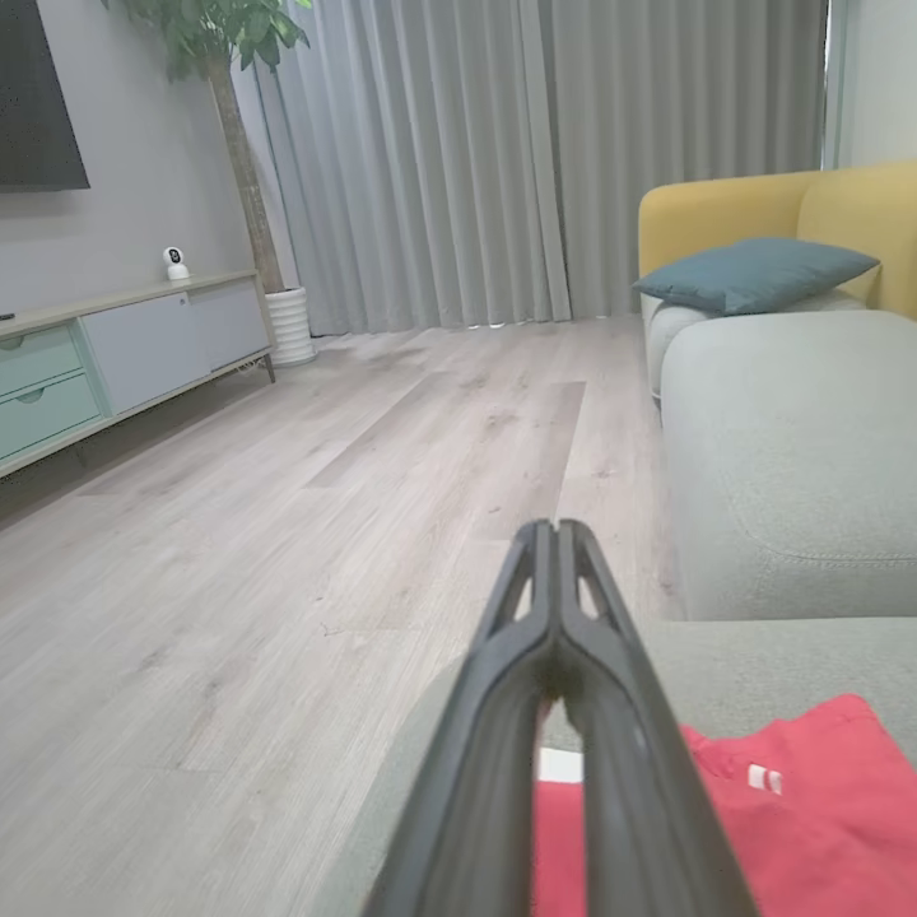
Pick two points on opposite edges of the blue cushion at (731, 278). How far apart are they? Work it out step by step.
Actual size ≈ 61.6 cm
Endpoints: (643, 292), (875, 258)
Apparent size = √((875 - 643)² + (292 - 258)²) = 234 px
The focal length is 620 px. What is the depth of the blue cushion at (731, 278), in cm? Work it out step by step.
Distance = focal length × actual size / apparent size = 620 × 61.6 / 234 = 163.2 cm
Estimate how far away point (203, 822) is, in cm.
76.4
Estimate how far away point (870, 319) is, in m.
1.35
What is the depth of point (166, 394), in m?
2.20
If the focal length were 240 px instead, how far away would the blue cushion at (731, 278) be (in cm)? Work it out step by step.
Distance = focal length × actual size / apparent size = 240 × 61.6 / 234 = 63.2 cm
